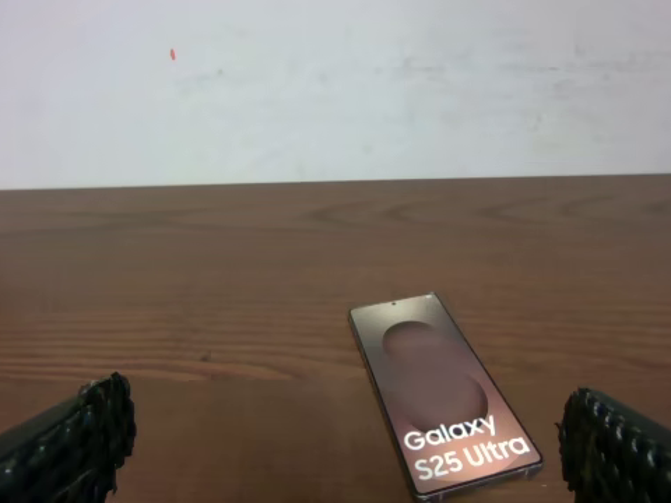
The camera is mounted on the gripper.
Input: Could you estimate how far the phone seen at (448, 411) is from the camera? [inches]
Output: About 10.7 inches.
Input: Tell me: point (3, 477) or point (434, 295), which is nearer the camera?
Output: Point (3, 477).
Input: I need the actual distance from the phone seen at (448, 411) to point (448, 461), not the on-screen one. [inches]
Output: About 1.3 inches.
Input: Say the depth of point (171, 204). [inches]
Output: About 21.5 inches.
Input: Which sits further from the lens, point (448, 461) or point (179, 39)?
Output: Point (179, 39).
